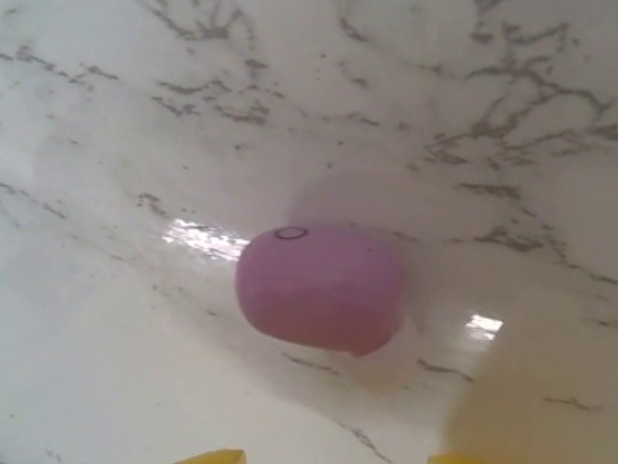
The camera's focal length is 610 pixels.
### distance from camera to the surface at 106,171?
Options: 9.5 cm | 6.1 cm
9.5 cm

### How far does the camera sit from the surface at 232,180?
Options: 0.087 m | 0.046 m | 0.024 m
0.087 m

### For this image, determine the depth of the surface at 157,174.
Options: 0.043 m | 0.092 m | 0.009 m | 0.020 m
0.092 m

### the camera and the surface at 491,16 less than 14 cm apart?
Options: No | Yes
Yes

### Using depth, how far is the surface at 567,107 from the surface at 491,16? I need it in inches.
0.5 in

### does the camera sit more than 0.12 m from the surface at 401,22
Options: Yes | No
No

